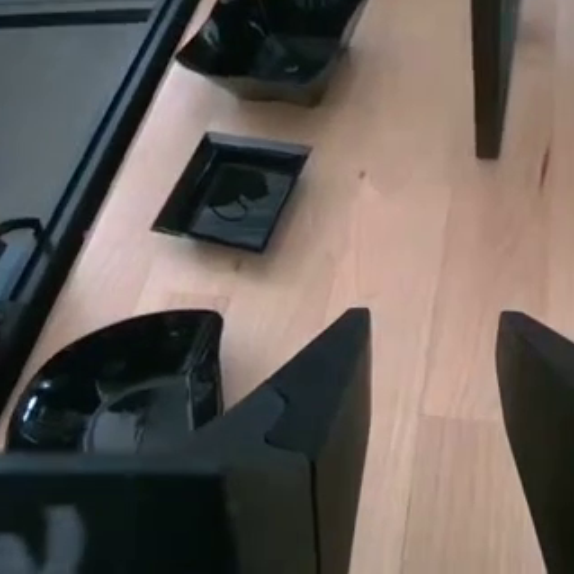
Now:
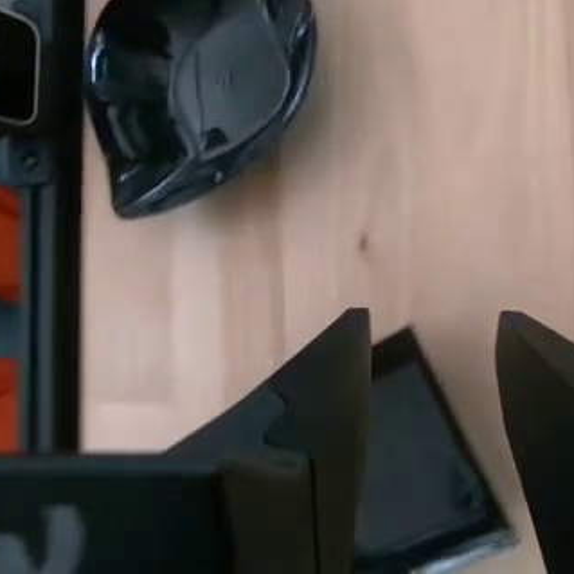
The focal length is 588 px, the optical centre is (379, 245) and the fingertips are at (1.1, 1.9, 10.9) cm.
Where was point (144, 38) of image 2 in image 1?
[78, 404]
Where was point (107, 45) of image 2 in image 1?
[46, 396]
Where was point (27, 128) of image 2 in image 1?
out of view
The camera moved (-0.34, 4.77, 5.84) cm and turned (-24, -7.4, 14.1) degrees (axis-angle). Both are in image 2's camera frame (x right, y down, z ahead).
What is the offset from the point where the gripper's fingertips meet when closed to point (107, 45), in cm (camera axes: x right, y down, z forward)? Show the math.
Match in image 1: (46, 396)
Lens distortion: small
Corrected for the turn = (46, 396) rotated by (24, 7.4, -14.1) degrees = (164, 207)
Parallax in y = 207 - 45 = 162 px
Pixels from centre = 207 - 245 = -38 px
Depth = (focal length · move down - pixels from centre · move ahead) / parallax = (588 · 4.77 - (-38) · 5.84) / 162 = (2804.76 - (-221.92)) / 162 = 3026.68 / 162 = 18.7 cm
Right of the camera = (x - centre x) · depth / focal length = (107 - 379) · 18.7 / 588 = -8.7 cm
Down from the camera = (y - centre y) · depth / focal length = (45 - 245) · 18.7 / 588 = -6.4 cm
From the fingertips = (right, down, depth) - fingertips = (-8.7, -6.4, 18.7) - (1.1, 1.9, 10.9) = (-9.8, -8.3, 7.8) cm
Between the fingers? no
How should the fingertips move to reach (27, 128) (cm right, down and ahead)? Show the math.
Match in image 1: out of view, so can't triangulate
Estimated depth ≈ 22.2 cm
Right of the camera = (x - centre x) · depth / focal length = (27 - 379) · 22.2 / 588 = -13.3 cm
Down from the camera = (y - centre y) · depth / focal length = (128 - 245) · 22.2 / 588 = -4.4 cm
From the fingertips = (right, down, depth) - fingertips = (-13.3, -4.4, 22.2) - (1.1, 1.9, 10.9) = (-14.4, -6.3, 11.3) cm
Between the fingers? no
